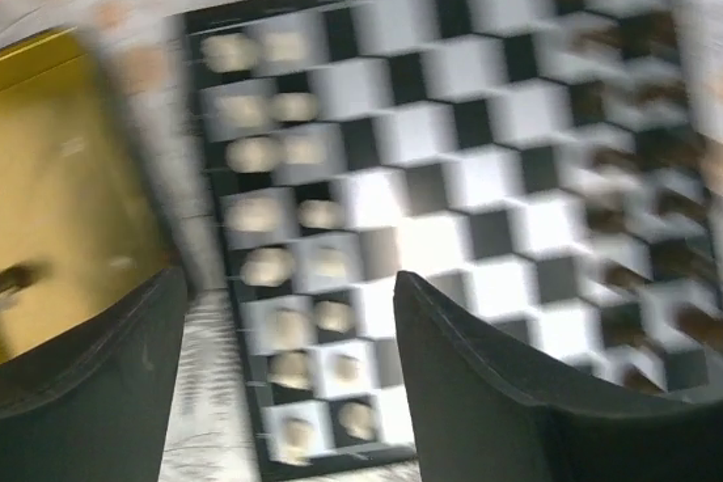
Along the tool's pointing axis, how far past the tip is the dark brown pawn @ (707, 329), in centimeters? Number only.

6.9

How far are the tips of the gripper jaws from the board @ (449, 134), in centimeters? Number only.

19.8

How much do the fingers need to go left or right to get in line with the dark brown pawn @ (707, 329), in centimeters? Number only. Positive means left.

-23.1

